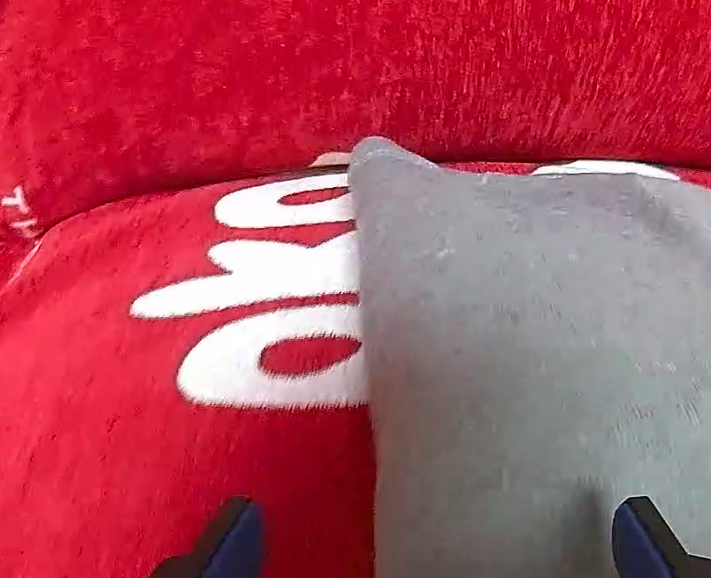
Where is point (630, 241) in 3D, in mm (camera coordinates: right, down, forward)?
(109, -21, 200)

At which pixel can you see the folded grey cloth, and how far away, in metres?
(594, 425), 0.142 metres

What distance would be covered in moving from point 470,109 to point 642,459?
0.771 feet

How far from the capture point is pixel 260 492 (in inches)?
7.60

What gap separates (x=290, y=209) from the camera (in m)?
0.337

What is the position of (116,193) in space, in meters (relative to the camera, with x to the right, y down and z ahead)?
(-0.169, -0.070, 0.358)

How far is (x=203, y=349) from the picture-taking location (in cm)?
25.3

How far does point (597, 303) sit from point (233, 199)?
0.248m

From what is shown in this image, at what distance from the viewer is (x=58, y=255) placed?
0.324m

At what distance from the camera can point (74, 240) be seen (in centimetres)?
33.4

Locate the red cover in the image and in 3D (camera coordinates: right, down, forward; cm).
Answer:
[76,461], at (-12.6, 7.1, 21.3)

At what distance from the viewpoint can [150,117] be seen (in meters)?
0.310

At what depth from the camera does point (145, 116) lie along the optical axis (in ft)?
1.012

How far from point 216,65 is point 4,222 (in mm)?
240

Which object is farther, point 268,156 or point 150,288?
point 268,156

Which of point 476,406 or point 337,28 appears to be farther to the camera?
point 337,28

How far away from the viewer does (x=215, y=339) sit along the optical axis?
0.257 meters

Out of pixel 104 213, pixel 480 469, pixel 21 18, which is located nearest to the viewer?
pixel 480 469

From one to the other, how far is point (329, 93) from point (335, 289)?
11.5 cm
